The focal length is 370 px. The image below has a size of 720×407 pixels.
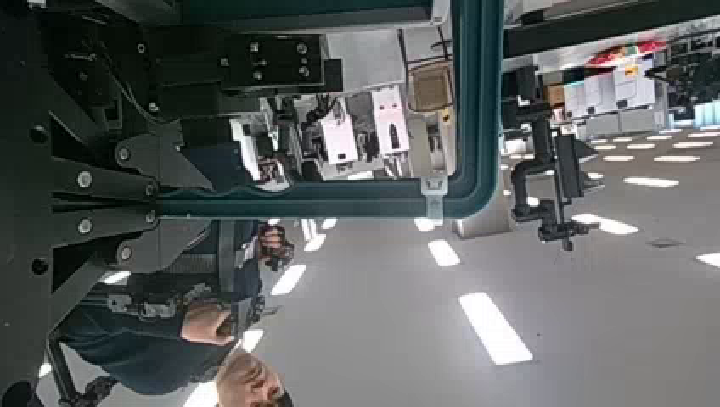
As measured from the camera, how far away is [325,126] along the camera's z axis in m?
6.10

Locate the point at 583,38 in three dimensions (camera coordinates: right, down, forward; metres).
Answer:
(0.760, -0.586, 1.257)

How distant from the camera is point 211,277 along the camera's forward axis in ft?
3.46

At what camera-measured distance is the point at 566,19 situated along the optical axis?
1254 millimetres

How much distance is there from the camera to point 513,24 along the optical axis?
4.409ft

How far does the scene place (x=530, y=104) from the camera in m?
1.62

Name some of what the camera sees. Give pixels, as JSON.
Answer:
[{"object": "teal handle", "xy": [340, 197]}, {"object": "person", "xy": [204, 331]}]

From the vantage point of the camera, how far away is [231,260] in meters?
1.07

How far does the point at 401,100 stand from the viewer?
19.699 feet

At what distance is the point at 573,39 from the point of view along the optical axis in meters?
1.26
